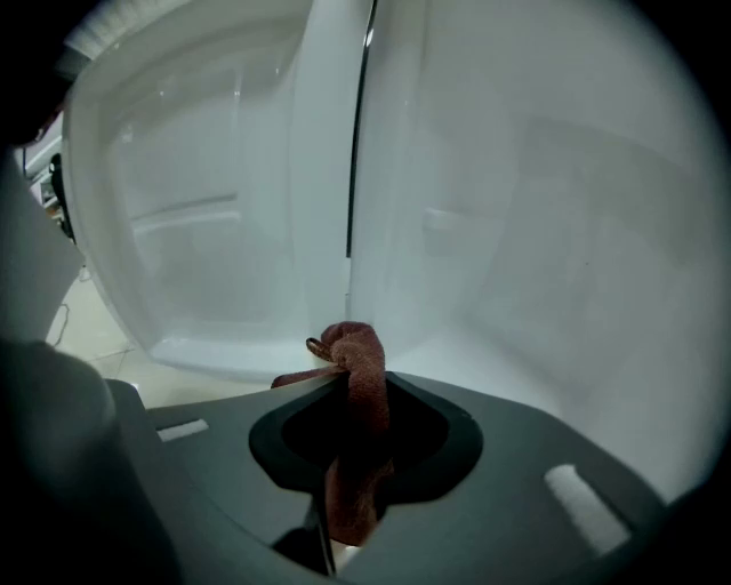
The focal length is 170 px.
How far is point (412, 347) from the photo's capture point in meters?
0.20

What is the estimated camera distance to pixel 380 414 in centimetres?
8.4

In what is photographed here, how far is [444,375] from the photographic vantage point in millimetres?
178

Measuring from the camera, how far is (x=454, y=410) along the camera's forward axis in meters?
0.06

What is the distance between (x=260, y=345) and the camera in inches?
7.34

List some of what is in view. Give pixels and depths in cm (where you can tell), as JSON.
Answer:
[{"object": "red-brown cloth", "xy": [356, 360], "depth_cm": 9.8}, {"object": "open door", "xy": [205, 217]}]

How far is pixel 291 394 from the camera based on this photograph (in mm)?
70

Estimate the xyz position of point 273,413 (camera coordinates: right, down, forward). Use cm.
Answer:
(-3.8, 5.0, 5.5)

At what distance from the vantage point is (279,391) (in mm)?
71

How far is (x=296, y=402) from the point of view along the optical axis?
0.06 m
